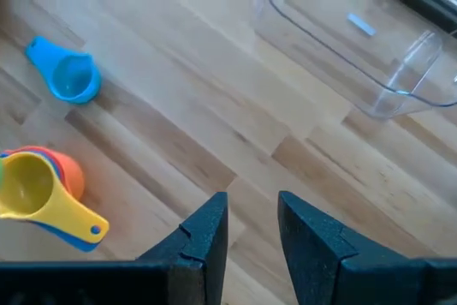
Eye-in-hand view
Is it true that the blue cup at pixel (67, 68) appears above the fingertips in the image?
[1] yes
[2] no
[1] yes
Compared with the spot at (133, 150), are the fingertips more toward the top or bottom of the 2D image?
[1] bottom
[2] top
[1] bottom
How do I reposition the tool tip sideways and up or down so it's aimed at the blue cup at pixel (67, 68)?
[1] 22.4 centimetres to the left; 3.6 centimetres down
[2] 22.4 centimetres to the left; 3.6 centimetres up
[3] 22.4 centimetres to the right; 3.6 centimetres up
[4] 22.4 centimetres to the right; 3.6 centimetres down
[2] 22.4 centimetres to the left; 3.6 centimetres up
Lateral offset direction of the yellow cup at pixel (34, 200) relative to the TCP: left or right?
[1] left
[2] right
[1] left
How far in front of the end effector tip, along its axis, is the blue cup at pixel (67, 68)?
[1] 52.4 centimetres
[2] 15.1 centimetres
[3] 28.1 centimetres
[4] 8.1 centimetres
[3] 28.1 centimetres
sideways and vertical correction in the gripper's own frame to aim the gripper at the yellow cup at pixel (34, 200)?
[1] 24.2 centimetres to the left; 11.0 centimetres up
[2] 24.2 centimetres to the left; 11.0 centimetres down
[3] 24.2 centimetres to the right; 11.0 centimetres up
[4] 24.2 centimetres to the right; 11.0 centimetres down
[2] 24.2 centimetres to the left; 11.0 centimetres down
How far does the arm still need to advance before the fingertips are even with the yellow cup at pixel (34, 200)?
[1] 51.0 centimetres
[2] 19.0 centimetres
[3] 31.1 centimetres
[2] 19.0 centimetres
